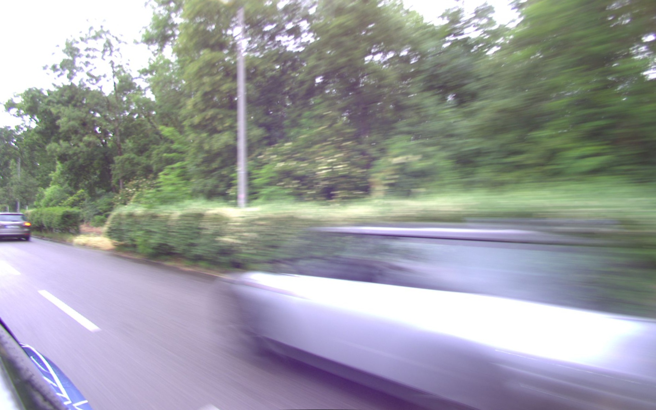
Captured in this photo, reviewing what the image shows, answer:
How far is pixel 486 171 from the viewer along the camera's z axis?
9.92 m

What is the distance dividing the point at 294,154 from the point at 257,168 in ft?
9.18

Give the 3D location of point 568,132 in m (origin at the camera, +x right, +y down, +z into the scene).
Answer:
(7.09, -1.99, 9.86)

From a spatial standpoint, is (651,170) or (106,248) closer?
(651,170)

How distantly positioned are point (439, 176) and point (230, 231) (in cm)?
646

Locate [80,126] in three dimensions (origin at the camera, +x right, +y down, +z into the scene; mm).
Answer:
(-21088, -6522, 29691)

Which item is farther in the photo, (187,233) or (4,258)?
(4,258)

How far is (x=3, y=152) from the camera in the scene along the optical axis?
65.8 metres

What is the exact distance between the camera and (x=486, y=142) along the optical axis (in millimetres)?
10865

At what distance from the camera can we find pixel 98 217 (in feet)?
100

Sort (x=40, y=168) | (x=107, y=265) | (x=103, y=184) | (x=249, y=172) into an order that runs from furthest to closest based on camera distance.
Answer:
(x=40, y=168) > (x=103, y=184) > (x=249, y=172) > (x=107, y=265)

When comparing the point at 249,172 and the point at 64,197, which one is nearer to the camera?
the point at 249,172

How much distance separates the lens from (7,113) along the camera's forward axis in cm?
5732

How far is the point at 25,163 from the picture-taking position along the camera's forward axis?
232 feet

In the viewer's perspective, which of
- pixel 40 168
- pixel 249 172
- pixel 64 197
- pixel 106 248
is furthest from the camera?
pixel 40 168

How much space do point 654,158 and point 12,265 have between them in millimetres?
17411

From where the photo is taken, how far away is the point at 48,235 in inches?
869

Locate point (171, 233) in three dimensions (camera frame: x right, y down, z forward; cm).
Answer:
(-437, 84, 982)

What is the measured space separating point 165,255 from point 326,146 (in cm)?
795

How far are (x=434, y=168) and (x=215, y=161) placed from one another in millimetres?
13332

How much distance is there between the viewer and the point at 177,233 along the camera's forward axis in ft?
30.7

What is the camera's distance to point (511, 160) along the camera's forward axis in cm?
1033

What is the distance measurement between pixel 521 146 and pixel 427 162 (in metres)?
2.67
